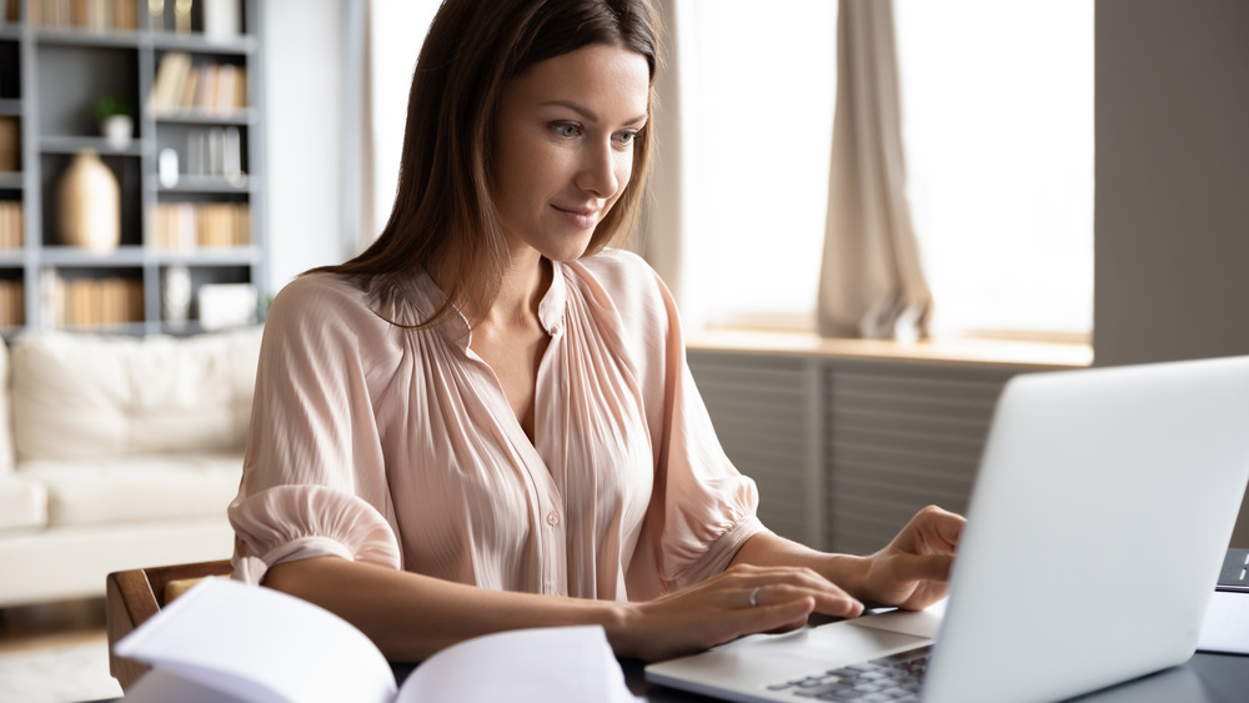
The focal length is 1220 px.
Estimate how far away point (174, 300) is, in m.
6.191
